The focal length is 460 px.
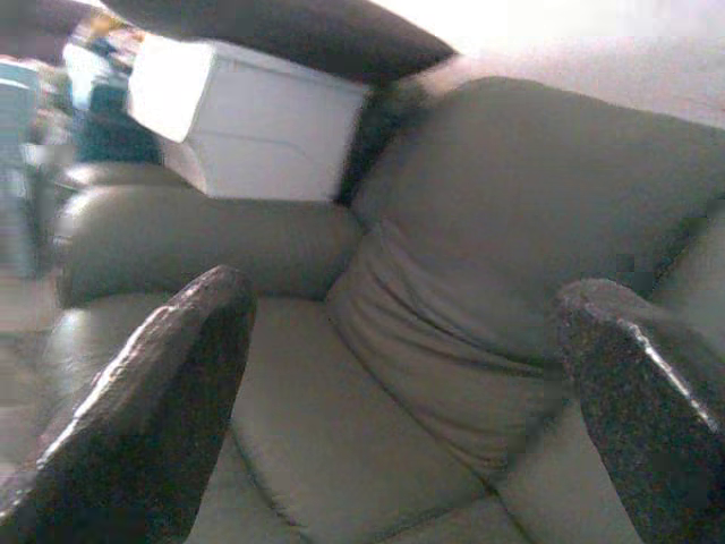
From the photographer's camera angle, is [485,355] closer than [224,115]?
Yes

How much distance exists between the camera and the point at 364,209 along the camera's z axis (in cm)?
102.4

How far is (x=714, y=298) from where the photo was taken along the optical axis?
53.6cm

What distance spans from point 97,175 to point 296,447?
0.716 meters

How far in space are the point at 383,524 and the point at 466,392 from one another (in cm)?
23.6

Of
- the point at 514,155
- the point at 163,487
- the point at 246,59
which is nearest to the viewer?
the point at 163,487

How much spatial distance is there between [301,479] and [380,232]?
473mm

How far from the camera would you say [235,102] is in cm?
88.4

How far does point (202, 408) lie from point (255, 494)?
0.568 m

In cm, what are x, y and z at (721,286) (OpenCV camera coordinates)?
(41.9, 2.0, 53.2)

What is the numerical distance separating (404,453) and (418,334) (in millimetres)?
194

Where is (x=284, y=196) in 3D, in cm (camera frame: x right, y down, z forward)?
(-17.7, -16.3, 103.5)

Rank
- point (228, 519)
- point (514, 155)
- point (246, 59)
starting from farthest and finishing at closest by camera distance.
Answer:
point (246, 59)
point (514, 155)
point (228, 519)

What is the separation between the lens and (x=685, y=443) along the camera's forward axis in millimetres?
61

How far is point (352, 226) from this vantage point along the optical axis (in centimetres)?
101.5

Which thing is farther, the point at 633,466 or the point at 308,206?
the point at 308,206

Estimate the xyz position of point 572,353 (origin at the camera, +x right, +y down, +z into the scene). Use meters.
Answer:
(0.042, 0.017, 0.091)

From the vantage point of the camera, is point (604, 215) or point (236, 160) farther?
point (236, 160)

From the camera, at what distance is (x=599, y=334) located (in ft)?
0.262

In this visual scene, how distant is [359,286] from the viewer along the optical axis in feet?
2.914

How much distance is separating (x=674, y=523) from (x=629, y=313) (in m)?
0.031

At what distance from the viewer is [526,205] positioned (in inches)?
26.41

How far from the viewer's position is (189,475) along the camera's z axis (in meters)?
0.069
